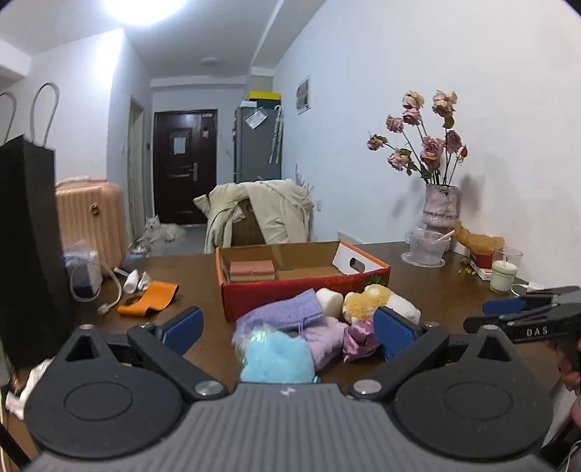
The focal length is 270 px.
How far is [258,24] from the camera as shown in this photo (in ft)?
7.599

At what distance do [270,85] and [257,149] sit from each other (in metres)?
1.202

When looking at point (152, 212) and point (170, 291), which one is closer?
point (170, 291)

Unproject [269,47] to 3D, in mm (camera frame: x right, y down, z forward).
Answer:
(-253, -2379, 2685)

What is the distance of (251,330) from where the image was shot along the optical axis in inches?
14.01

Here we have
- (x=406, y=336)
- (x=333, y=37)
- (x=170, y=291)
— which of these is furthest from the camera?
(x=333, y=37)

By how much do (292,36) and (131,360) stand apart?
3.244m

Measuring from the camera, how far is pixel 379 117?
127.2 centimetres

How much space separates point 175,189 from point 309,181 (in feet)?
10.221

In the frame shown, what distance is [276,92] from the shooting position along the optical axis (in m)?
3.234

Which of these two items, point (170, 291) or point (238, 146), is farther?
point (238, 146)

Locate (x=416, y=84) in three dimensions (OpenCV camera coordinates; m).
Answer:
(0.558, -0.696, 0.955)

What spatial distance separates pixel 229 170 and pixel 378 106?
3805mm

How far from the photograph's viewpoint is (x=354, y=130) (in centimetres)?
153.1

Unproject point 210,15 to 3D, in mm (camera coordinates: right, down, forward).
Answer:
(-843, -2391, 2013)

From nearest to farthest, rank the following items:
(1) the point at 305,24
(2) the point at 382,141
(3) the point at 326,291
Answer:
(3) the point at 326,291
(2) the point at 382,141
(1) the point at 305,24

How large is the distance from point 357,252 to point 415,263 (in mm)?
246

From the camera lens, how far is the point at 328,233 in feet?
6.704

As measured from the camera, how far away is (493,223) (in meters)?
0.705

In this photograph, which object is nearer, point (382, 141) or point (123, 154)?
point (382, 141)

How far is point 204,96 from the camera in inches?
164.44

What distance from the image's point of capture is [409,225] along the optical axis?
3.779 ft

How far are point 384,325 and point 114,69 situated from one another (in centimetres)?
325.8
